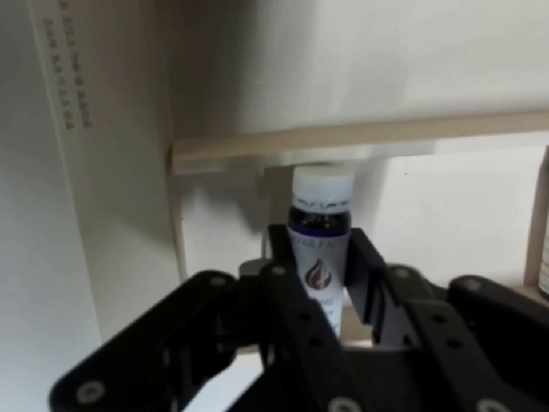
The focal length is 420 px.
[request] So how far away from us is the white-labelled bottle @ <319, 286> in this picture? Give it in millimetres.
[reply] 155
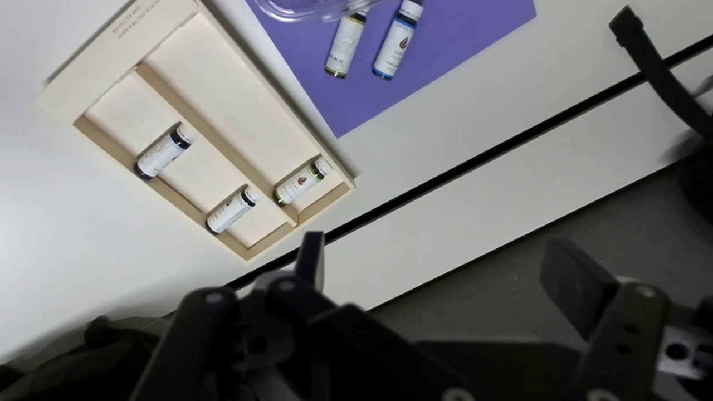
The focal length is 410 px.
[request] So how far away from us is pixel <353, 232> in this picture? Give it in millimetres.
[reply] 561
